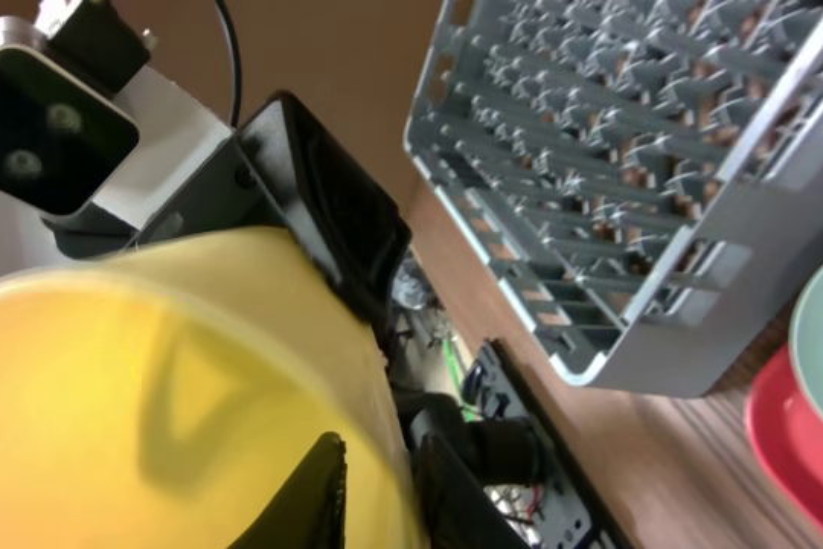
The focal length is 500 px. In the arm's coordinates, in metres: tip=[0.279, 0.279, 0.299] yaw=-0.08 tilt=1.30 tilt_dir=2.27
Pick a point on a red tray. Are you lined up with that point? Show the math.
Red tray: pixel (820, 471)
Spot straight below the gripper: right of the picture
Gap right in the picture: about -0.097 m
Gap up in the picture: about -0.013 m
Picture right, in the arm's axes = (cos(yaw), sin(yaw)) = (cos(-0.08), sin(-0.08)) = (0.997, -0.080)
Picture up, in the arm's axes = (-sin(yaw), cos(yaw)) = (0.080, 0.997)
Move = gap right * picture right + gap up * picture up = -0.097 * (0.997, -0.080) + (-0.013) * (0.080, 0.997) = (-0.098, -0.005) m
Goal = tip + move = (0.279, 0.279) + (-0.098, -0.005) = (0.181, 0.274) m
Length of the move = sqrt((-0.098)^2 + (-0.005)^2) = 0.098 m
Lined up (within 0.02 m)? 0.098 >= 0.02, so no
